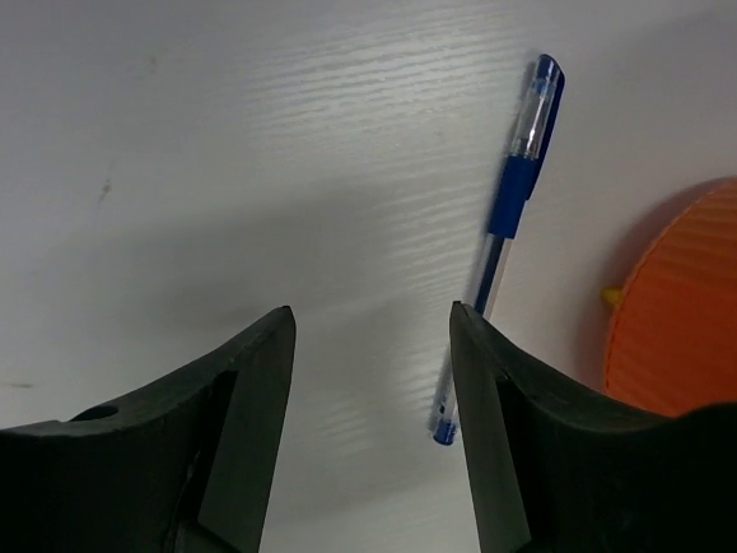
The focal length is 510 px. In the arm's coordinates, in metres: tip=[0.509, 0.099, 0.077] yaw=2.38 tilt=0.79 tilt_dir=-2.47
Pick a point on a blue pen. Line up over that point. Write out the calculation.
Blue pen: pixel (511, 184)
Where the gripper would land: (361, 290)
Error right in the image ≈ 0.056 m
Error up in the image ≈ 0.040 m
Image right, in the arm's axes = (cos(yaw), sin(yaw)) = (cos(2.38), sin(2.38)) = (-0.724, 0.690)
Image up, in the arm's axes = (-sin(yaw), cos(yaw)) = (-0.690, -0.724)
Move = error right × image right + error up × image up = 0.056 × (-0.724, 0.690) + 0.040 × (-0.690, -0.724) = (-0.068, 0.010) m
Target = tip + move = (0.509, 0.099) + (-0.068, 0.010) = (0.441, 0.109) m
Length of the move = √((-0.068)² + 0.010²) = 0.069 m
Lined up before the move (within 0.02 m)? 0.069 ≥ 0.02, so no
